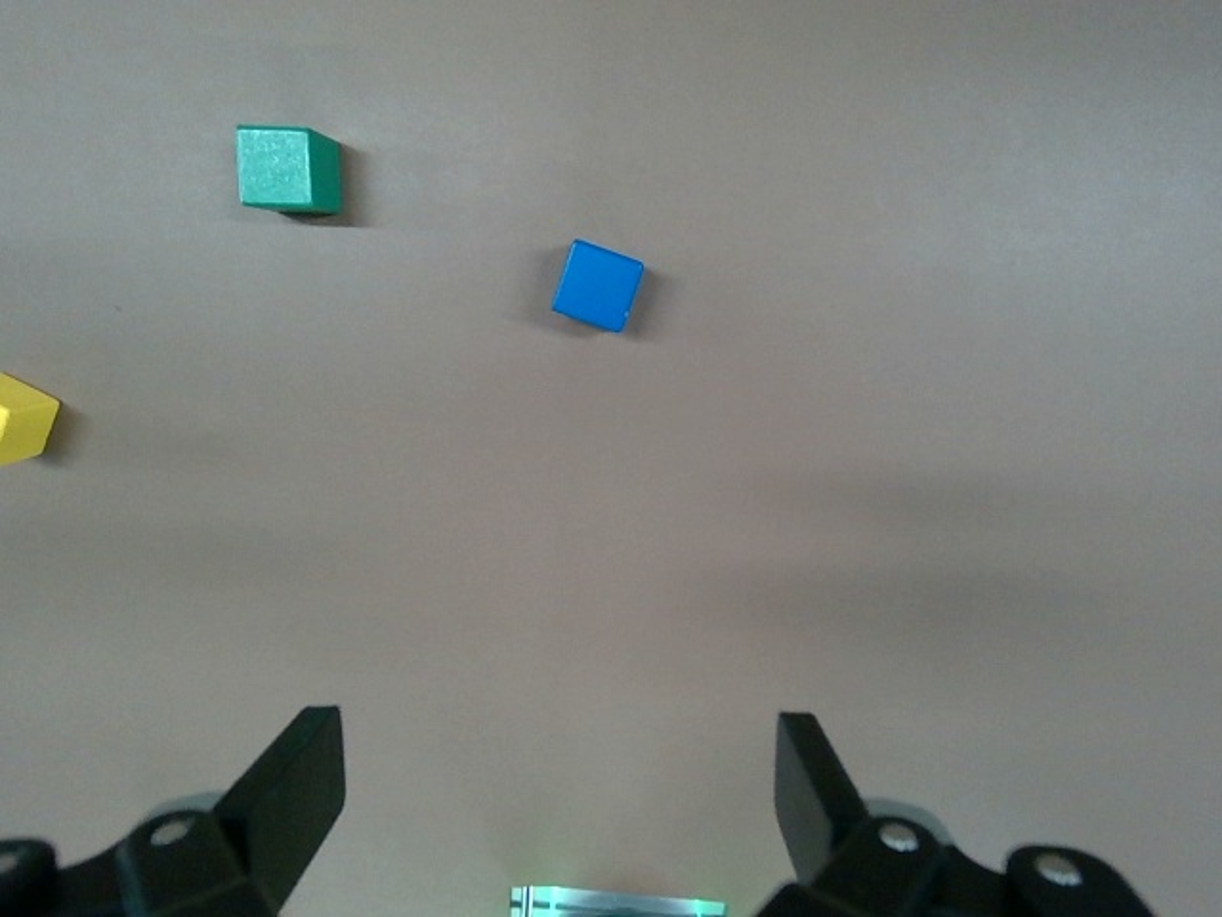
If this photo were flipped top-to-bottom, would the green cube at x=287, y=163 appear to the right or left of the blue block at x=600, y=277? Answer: left
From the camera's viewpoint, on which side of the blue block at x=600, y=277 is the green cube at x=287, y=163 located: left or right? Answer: left
